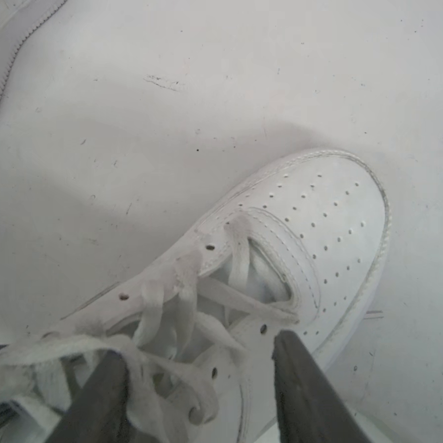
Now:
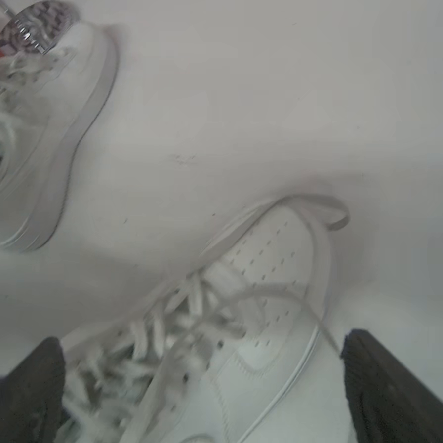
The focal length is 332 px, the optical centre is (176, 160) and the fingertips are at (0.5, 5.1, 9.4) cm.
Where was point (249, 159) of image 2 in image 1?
[242, 94]
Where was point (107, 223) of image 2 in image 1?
[58, 142]
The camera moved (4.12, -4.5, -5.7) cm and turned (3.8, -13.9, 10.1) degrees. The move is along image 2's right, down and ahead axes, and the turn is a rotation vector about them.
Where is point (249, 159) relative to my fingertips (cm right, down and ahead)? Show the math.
Same point in image 1: (242, 94)
Lens distortion: small
Without the rotation = (242, 94) rotated by (-3.8, 13.9, -10.1) degrees = (318, 94)
Disparity in x = 318 - 249 = 69 px
Pixels from centre = 318 - 176 = 142 px
Depth = (focal length × move right - pixels from centre × move ahead) / disparity = (332 × 4.12 - 142 × (-5.7)) / 69 = (1367.84 - (-809.4)) / 69 = 2177.24 / 69 = 31.6 cm
Right of the camera = (x - centre x) × depth / focal length = (249 - 176) × 31.6 / 332 = 6.9 cm
Down from the camera = (y - centre y) × depth / focal length = (159 - 160) × 31.6 / 332 = -0.1 cm
Offset = (right, down, depth) - fingertips = (6.9, -0.1, 31.6) - (0.5, 5.1, 9.4) = (6.4, -5.2, 22.2) cm
Between the fingers? no
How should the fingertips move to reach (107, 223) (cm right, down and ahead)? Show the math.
Same point in image 1: (58, 142)
Lens distortion: small, but non-square pixels can throw off triangulation
Depth by eye ≈ 33.2 cm
Right of the camera ≈ -6.9 cm
Down from the camera ≈ 5.9 cm
Offset = (right, down, depth) - fingertips = (-6.9, 5.9, 33.2) - (0.5, 5.1, 9.4) = (-7.4, 0.8, 23.8) cm
Between the fingers? no
